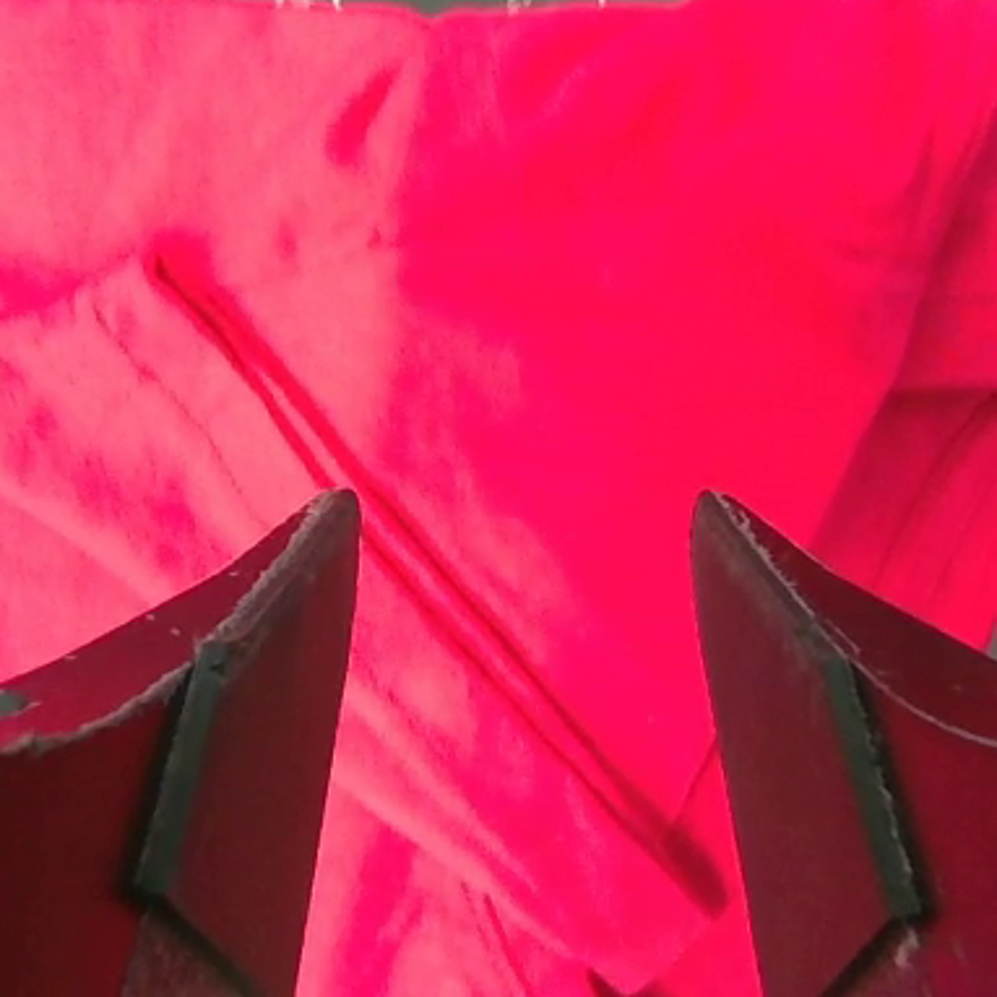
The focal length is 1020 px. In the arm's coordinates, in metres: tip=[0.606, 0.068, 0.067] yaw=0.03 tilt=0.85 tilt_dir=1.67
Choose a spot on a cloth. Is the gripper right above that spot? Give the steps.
Cloth: pixel (81, 279)
Going straight down, the gripper lands at: (542, 481)
Error right in the image: about -0.091 m
Error up in the image: about 0.040 m
Image right, in the arm's axes = (cos(yaw), sin(yaw)) = (cos(0.03), sin(0.03)) = (1.000, 0.030)
Image up, in the arm's axes = (-sin(yaw), cos(yaw)) = (-0.030, 1.000)
Move = error right * image right + error up * image up = -0.091 * (1.000, 0.030) + 0.040 * (-0.030, 1.000) = (-0.092, 0.037) m
New position = tip + move = (0.606, 0.068) + (-0.092, 0.037) = (0.514, 0.105) m
Length of the move = sqrt((-0.092)^2 + 0.037^2) = 0.099 m
Lined up (within 0.02 m)? 0.099 >= 0.02, so no
